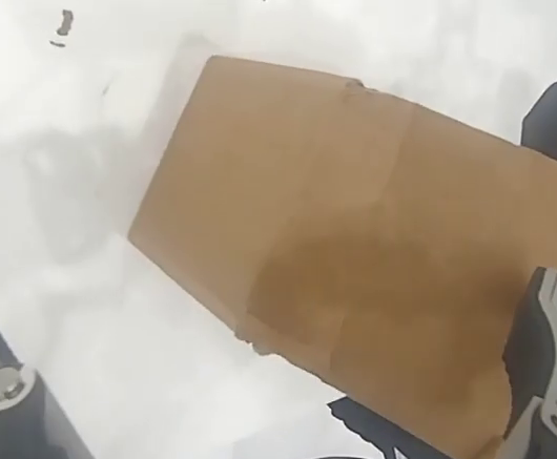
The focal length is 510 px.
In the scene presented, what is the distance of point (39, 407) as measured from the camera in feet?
0.26

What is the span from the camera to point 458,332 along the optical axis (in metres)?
0.13

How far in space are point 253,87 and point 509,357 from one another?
118mm

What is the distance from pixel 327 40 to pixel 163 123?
0.277 feet

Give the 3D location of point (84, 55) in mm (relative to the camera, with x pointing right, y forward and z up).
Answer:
(-65, 169, 58)

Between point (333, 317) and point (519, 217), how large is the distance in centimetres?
5.7

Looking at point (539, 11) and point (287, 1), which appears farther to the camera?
point (539, 11)

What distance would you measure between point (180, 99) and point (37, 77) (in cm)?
5.1

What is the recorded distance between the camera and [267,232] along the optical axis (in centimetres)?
16.0

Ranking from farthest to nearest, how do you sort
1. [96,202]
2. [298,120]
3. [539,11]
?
1. [539,11]
2. [96,202]
3. [298,120]

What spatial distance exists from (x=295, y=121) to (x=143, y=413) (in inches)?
6.34

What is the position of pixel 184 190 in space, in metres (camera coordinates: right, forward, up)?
(-0.034, 0.185, 0.014)

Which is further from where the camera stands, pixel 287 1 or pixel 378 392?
pixel 287 1

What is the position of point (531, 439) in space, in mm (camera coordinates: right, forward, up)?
(40, 77, -33)

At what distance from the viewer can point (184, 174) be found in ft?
0.61

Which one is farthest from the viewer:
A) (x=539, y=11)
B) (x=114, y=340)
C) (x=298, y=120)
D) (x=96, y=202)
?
(x=539, y=11)

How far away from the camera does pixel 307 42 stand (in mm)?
220

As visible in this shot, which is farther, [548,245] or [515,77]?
[515,77]

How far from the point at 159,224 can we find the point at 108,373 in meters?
0.08

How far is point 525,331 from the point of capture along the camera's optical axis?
105mm

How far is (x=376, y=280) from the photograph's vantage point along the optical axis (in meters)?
0.14

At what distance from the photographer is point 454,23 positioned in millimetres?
271

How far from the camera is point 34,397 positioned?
81 mm
